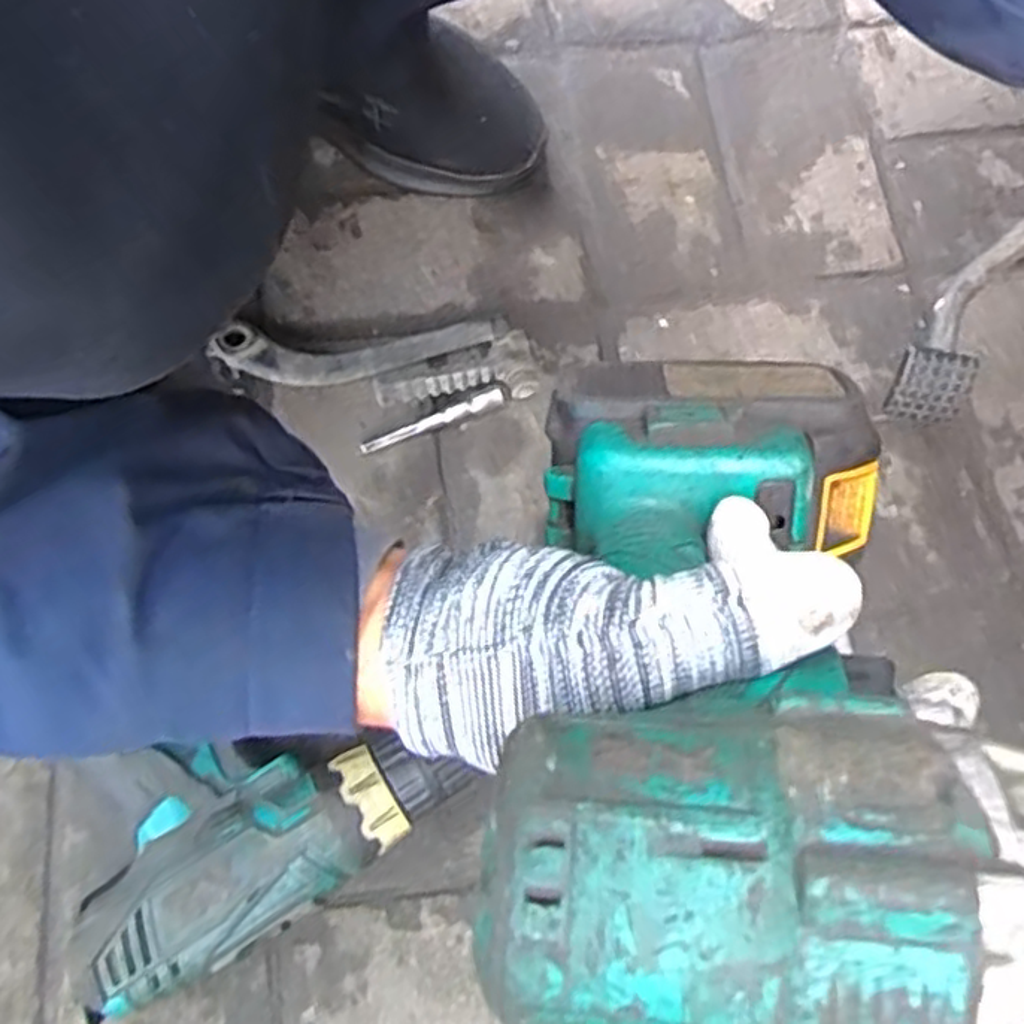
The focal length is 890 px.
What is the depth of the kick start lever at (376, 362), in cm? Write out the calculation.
Edges: (209, 358), (536, 356)
True size ~ 18.1 cm
Size in pixels = sqrt((536 - 209)**2 + (358 - 356)**2) = 327 px
Distance = focal length * true size / size in pixels = 890 * 18.1 / 327 = 49.3 cm
